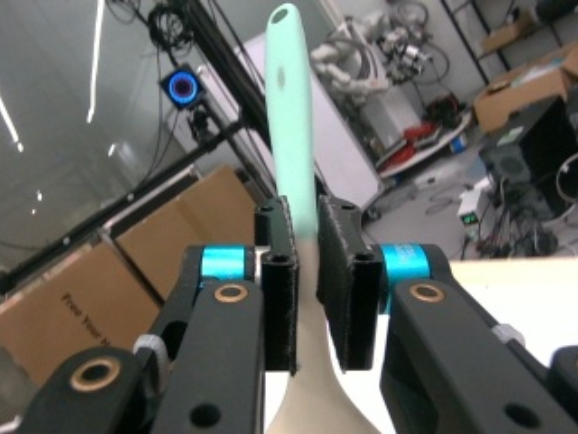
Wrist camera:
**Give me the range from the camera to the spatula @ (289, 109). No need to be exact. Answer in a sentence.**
From the viewpoint of this photo, the spatula @ (289, 109) is 12 centimetres away.

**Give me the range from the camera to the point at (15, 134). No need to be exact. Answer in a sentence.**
From the viewpoint of this photo, the point at (15, 134) is 240 centimetres away.

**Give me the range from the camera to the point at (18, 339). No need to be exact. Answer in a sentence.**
From the viewpoint of this photo, the point at (18, 339) is 170 centimetres away.

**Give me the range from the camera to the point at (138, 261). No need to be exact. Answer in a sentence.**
From the viewpoint of this photo, the point at (138, 261) is 199 centimetres away.

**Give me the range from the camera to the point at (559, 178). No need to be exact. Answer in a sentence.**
From the viewpoint of this photo, the point at (559, 178) is 156 centimetres away.

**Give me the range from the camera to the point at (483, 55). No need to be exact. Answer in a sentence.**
From the viewpoint of this photo, the point at (483, 55) is 288 centimetres away.

